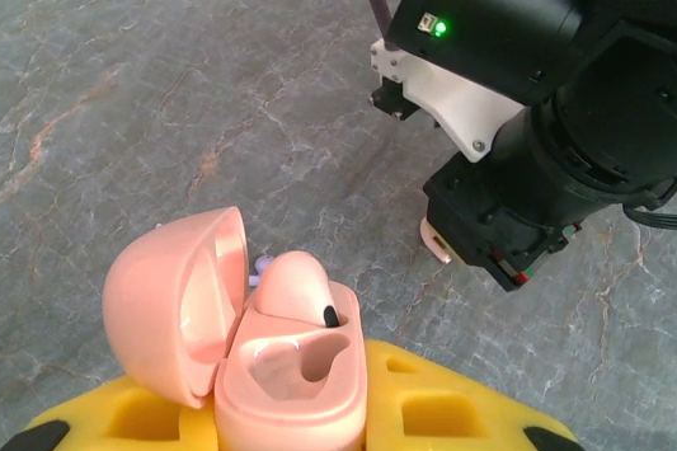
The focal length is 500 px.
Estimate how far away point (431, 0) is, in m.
0.158
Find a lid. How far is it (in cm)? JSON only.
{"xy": [175, 287], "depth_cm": 6.4}
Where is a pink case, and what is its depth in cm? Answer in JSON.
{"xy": [286, 376], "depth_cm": 7.0}
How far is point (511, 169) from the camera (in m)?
0.225
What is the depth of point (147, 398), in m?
0.070
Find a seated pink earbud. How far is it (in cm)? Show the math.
Location: (295, 285)
Edges: (261, 278), (329, 292)
Size in the image = √((329 - 261)² + (292 - 278)²) = 69 px
Actual size ≈ 1.1 cm
Depth = focal length × actual size / size in the image = 500 × 1.1 / 69 = 8.0 cm
